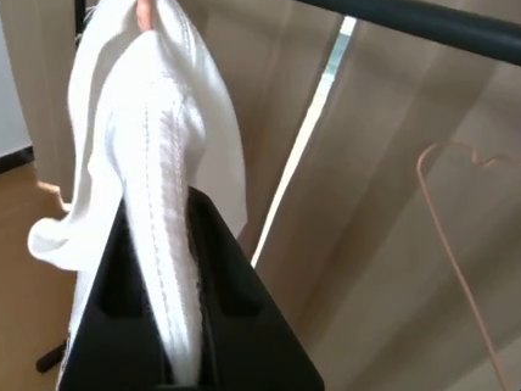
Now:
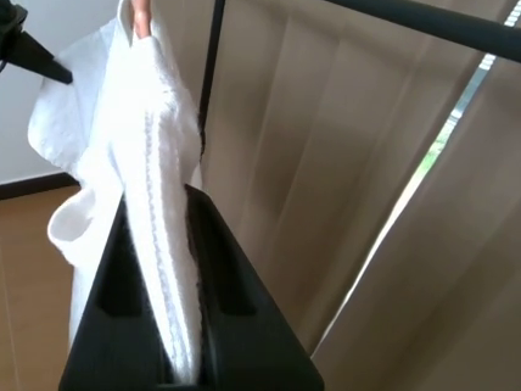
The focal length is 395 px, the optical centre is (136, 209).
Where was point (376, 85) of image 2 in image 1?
[251, 55]
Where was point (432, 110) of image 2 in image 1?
[307, 78]
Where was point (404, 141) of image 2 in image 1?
[285, 108]
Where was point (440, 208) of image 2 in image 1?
[325, 169]
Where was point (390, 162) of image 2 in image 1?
[274, 130]
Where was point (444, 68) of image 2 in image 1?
[312, 34]
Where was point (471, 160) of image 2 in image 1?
[346, 120]
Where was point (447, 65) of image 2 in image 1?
[314, 31]
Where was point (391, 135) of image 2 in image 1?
[272, 103]
